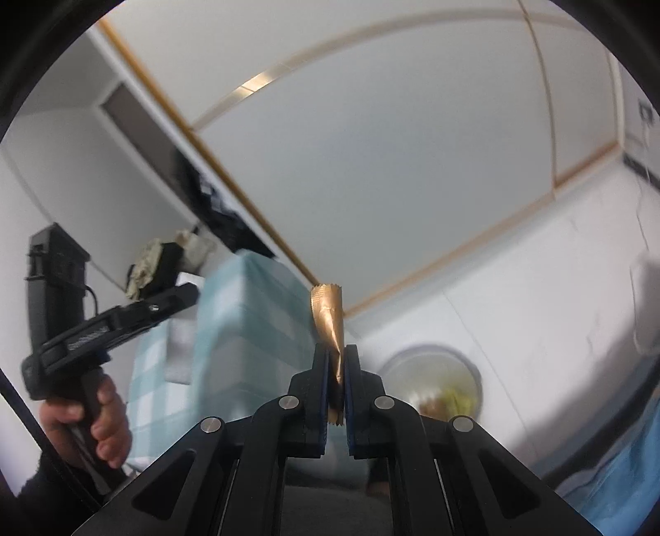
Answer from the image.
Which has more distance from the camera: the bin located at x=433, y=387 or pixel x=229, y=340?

The farther one is the bin located at x=433, y=387.

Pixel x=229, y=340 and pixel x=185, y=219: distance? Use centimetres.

About 263.3 cm, straight-line.

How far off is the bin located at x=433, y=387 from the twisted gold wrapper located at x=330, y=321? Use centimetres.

My estimate is 51.0 cm.

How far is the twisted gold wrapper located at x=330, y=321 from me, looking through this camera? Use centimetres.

That's 12.7 cm.

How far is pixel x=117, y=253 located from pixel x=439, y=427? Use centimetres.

Approximately 203.2 cm.

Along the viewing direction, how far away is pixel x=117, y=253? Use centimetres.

I'd estimate 130.8 cm.

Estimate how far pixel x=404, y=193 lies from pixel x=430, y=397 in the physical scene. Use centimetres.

45.2 cm

